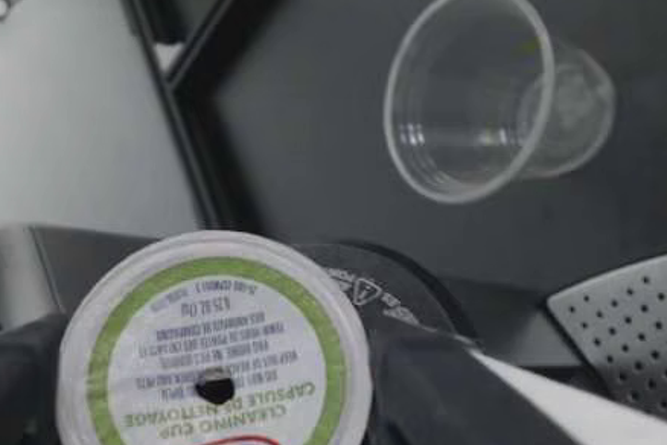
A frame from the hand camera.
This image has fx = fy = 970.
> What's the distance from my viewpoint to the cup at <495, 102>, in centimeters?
Around 47.8 centimeters.
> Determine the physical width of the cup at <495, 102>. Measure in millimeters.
Around 95 millimeters.
